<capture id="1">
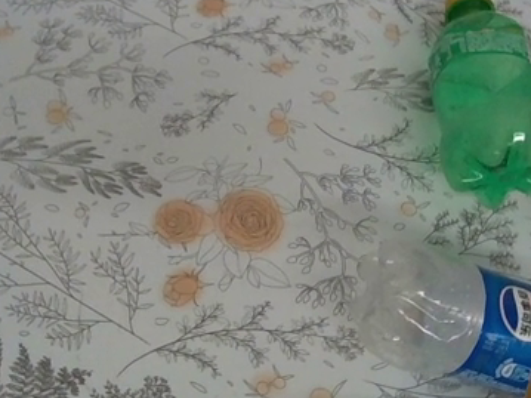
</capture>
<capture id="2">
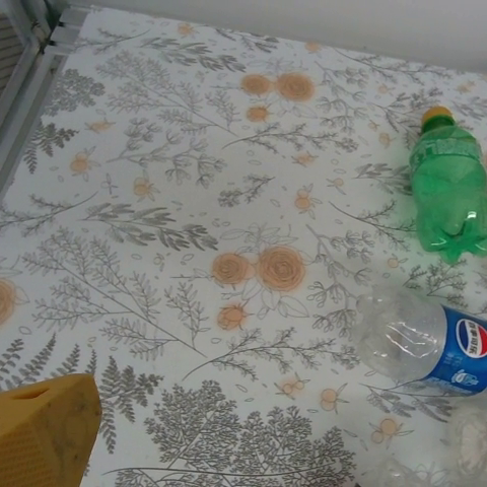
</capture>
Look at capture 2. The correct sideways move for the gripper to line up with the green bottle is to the right.
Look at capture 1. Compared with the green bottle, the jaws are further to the left in the image.
